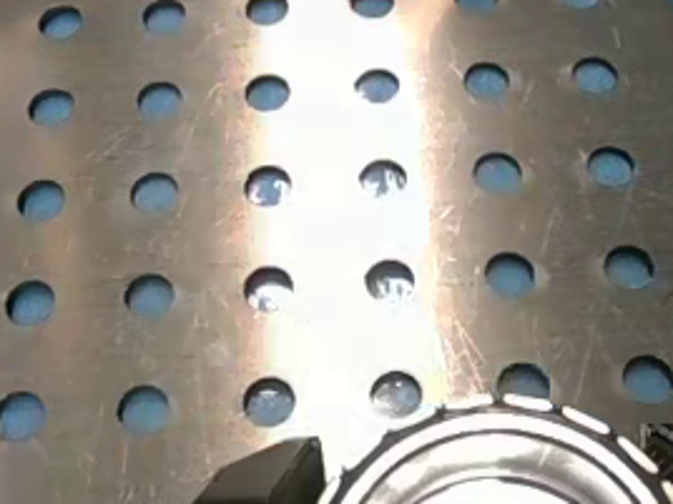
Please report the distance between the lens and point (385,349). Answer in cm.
Around 12.4 centimeters.
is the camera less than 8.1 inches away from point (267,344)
Yes.
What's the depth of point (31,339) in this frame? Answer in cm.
Around 12.8 centimeters.
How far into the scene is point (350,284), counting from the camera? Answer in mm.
Around 129 millimeters.
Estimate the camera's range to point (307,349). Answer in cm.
Around 12.5 centimeters.
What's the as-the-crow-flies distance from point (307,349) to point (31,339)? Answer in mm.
Around 35 millimeters.
